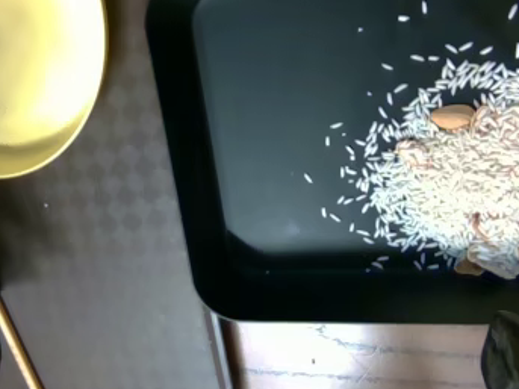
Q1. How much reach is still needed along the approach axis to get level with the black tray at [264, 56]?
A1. 19.8cm ahead.

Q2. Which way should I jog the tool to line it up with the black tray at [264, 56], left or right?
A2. My answer: right.

